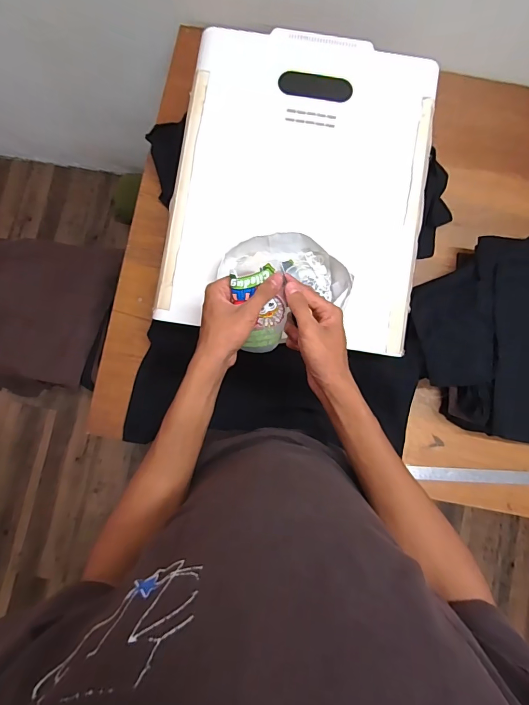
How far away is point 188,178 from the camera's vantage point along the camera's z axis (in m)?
0.61

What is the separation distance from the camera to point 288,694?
0.18 meters

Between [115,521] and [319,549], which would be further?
[115,521]

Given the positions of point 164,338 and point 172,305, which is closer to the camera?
point 172,305

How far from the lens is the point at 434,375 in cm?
71.0

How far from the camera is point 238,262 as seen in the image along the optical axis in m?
0.59

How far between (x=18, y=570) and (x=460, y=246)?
5.968 feet

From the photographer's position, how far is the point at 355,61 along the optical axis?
62.6cm

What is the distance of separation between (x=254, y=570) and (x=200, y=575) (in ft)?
0.12

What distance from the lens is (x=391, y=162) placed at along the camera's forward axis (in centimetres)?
61.6

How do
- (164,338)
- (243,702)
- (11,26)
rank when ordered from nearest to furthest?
(243,702), (164,338), (11,26)

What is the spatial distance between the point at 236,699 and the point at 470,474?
0.72 m

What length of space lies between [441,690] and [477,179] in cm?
87.4

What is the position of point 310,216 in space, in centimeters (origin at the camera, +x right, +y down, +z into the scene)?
(7.6, -22.6, 62.5)

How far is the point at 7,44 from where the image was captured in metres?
1.43

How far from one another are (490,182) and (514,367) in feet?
1.26

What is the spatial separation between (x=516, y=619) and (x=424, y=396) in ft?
4.38

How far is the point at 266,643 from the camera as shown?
201 millimetres

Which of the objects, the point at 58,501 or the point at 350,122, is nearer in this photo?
the point at 350,122

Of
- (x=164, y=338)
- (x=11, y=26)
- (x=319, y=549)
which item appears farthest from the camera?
(x=11, y=26)

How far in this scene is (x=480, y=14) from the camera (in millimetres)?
865

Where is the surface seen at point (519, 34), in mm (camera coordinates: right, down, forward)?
(586, -732, 864)

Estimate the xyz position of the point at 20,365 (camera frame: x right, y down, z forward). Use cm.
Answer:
(-66.9, 3.5, 103.1)
